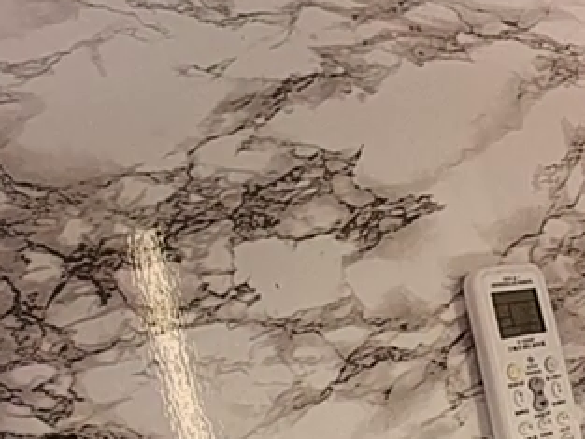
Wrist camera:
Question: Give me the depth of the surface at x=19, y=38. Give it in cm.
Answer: 32.5cm

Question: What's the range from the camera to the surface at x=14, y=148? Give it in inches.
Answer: 11.9in

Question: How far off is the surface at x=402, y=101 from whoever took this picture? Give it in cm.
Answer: 38.0cm

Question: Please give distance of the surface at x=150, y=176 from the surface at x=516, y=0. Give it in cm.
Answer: 32.0cm

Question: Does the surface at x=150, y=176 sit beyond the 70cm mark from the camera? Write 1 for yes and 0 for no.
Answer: 0

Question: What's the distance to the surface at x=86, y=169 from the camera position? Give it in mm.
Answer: 309mm

